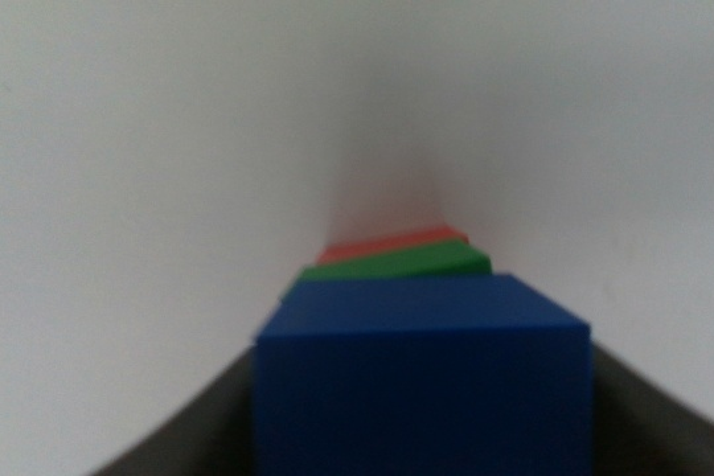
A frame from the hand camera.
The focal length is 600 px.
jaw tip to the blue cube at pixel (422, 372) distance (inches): 1.0
